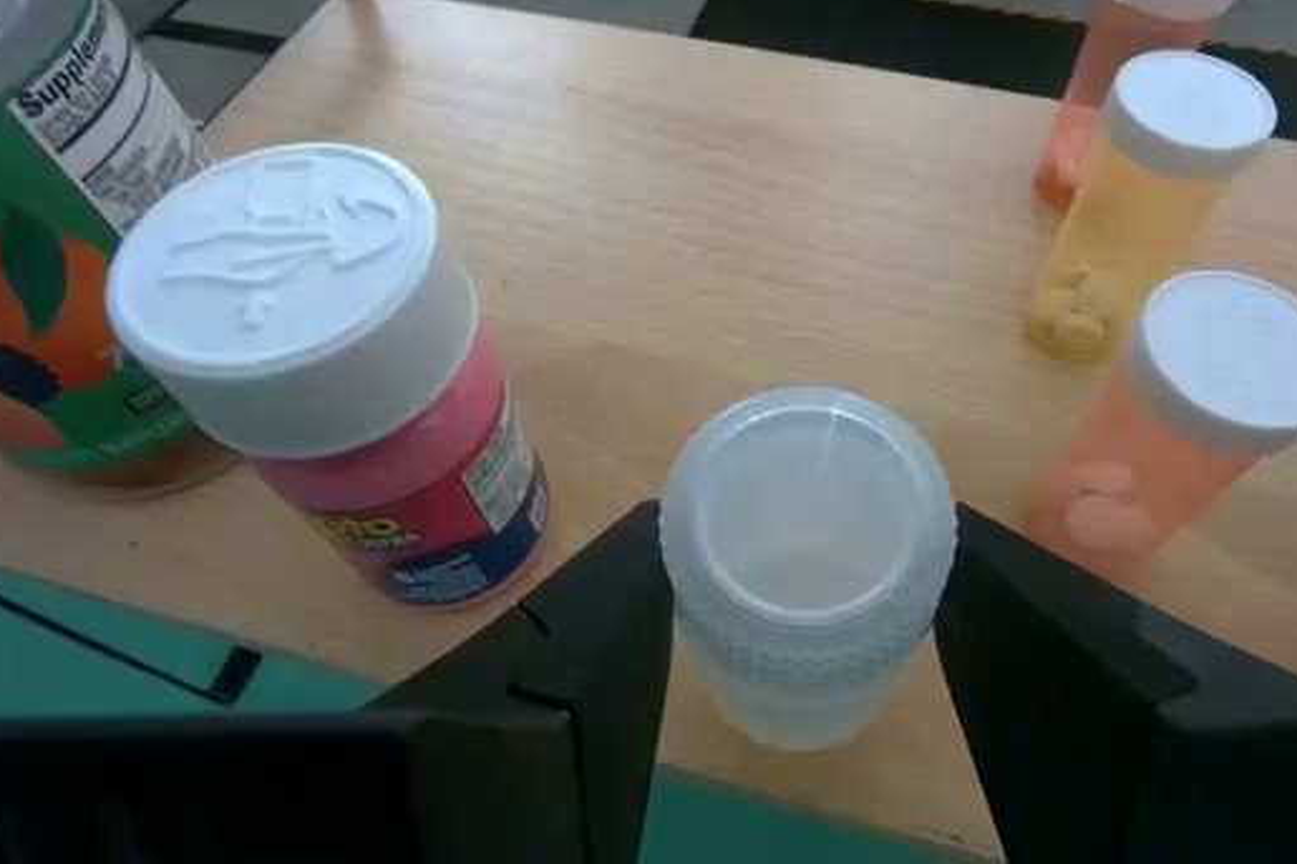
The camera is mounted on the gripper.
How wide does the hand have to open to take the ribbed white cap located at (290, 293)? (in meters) Roughly 0.034 m
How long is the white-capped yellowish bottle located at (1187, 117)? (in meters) Roughly 0.064 m
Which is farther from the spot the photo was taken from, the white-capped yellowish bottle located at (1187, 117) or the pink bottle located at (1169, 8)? The pink bottle
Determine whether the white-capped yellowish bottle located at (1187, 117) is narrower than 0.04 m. Yes
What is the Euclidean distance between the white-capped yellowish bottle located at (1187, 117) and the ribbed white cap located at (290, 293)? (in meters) Roughly 0.134 m
